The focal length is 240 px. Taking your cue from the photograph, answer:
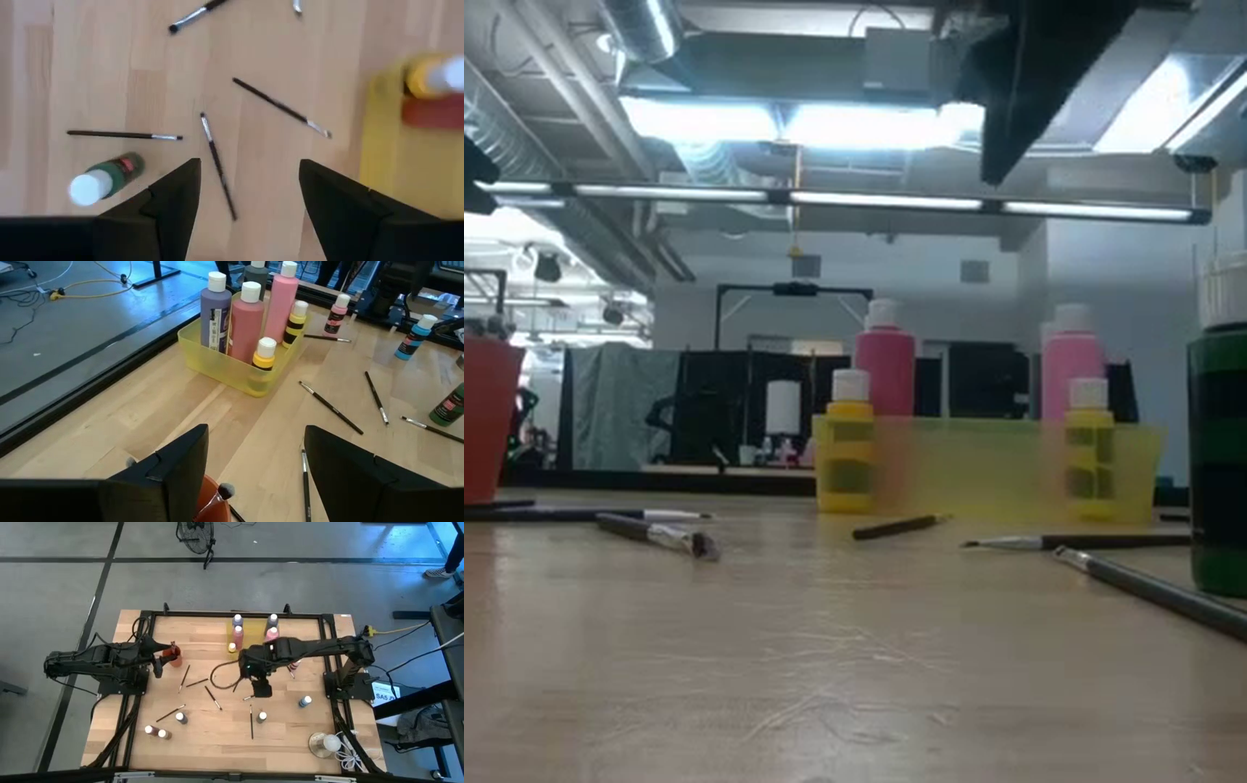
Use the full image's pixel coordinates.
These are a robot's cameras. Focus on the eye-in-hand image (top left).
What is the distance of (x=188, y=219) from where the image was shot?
0.276ft

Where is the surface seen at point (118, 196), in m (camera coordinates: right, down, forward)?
(-0.141, 0.086, 0.295)

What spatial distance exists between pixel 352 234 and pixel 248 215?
0.802 ft

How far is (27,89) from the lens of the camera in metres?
0.286

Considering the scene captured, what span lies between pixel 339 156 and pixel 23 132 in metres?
0.395

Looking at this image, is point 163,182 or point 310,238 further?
point 310,238

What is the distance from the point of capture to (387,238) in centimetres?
5.6

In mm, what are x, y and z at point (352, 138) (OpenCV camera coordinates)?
(153, 12, 295)

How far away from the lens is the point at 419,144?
0.970 ft

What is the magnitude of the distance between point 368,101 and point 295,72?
0.321 feet

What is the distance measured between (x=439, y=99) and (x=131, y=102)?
339 millimetres

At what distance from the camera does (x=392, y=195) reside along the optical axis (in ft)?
0.985

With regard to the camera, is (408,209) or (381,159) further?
(381,159)

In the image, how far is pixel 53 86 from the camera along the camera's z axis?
0.286 metres

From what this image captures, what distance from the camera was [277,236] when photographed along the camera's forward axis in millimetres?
301

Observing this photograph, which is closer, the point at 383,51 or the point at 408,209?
the point at 408,209

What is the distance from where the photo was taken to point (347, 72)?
289 mm
